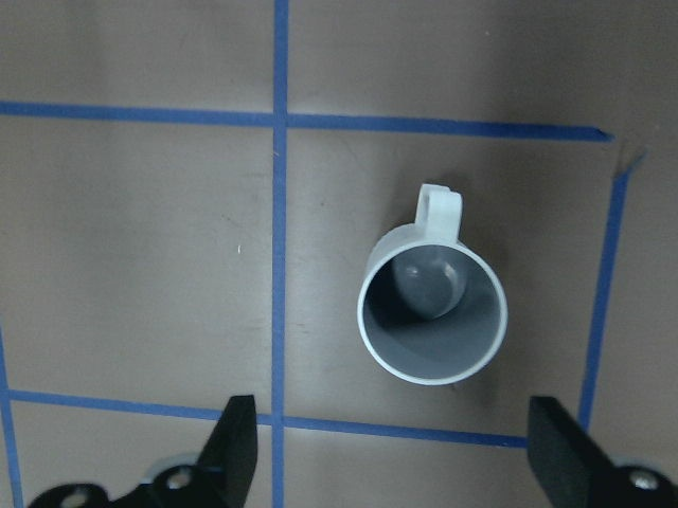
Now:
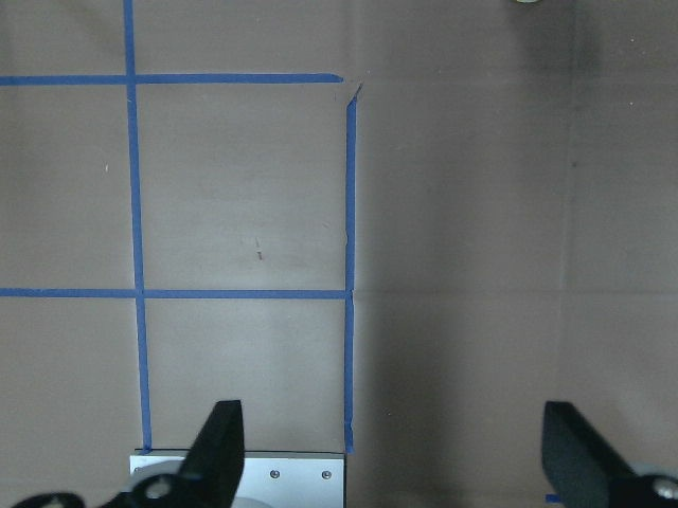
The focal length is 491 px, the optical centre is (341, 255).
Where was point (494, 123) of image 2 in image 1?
out of view
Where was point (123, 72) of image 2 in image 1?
[269, 108]
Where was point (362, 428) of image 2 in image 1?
out of view
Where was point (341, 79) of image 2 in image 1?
[610, 138]
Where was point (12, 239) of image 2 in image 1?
[103, 336]
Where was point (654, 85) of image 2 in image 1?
out of view
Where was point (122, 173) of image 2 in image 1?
[261, 256]
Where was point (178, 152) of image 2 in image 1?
[345, 233]
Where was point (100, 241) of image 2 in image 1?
[224, 348]
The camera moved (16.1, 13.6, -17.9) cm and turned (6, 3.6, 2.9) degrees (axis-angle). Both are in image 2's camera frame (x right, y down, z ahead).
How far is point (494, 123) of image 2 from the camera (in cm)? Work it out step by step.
In image 1: out of view, so can't triangulate
Depth ≈ 53.6 cm
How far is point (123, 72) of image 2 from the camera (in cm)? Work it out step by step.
In image 1: (269, 108)
Lens distortion: small
With the camera's turn undone = (269, 108) rotated by (-6, -3.6, -2.9) degrees = (233, 166)
Disparity in x = 233 - 123 = 110 px
Pixels from centre = 233 - 341 = -108 px
Depth = (focal length * move right - pixels from centre * move ahead) / disparity = (491 * 16.1 - (-108) * (-17.9)) / 110 = (7905.1 - 1933.2) / 110 = 5971.9 / 110 = 54.3 cm
